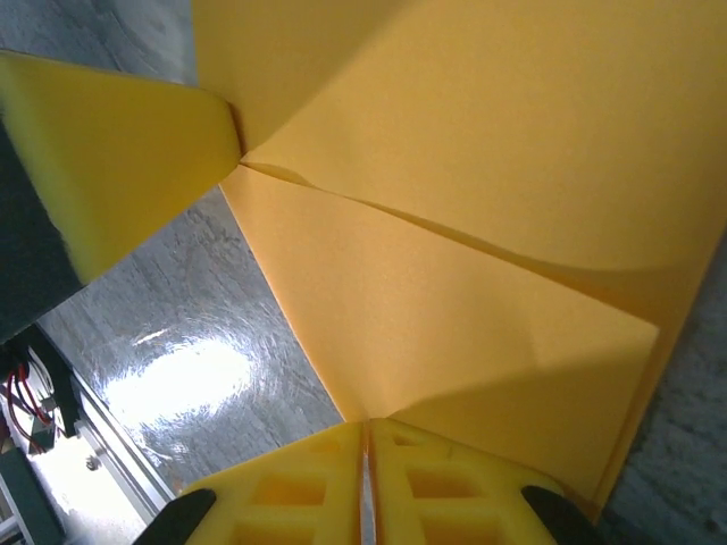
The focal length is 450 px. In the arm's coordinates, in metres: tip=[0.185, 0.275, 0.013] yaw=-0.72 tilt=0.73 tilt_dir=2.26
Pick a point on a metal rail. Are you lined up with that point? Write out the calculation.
Metal rail: at (123, 451)
Spot straight below the gripper: (373, 438)
Error right in the picture ≈ -0.192 m
Error up in the picture ≈ -0.113 m
Picture right, in the arm's axes = (cos(yaw), sin(yaw)) = (cos(-0.72), sin(-0.72)) = (0.752, -0.659)
Picture up, in the arm's axes = (-sin(yaw), cos(yaw)) = (0.659, 0.752)
Move = error right × picture right + error up × picture up = -0.192 × (0.752, -0.659) + (-0.113) × (0.659, 0.752) = (-0.219, 0.042) m
New position = tip + move = (0.185, 0.275) + (-0.219, 0.042) = (-0.034, 0.317) m
Distance to move = √((-0.219)² + 0.042²) = 0.223 m
Lined up (within 0.02 m)? 0.223 ≥ 0.02, so no
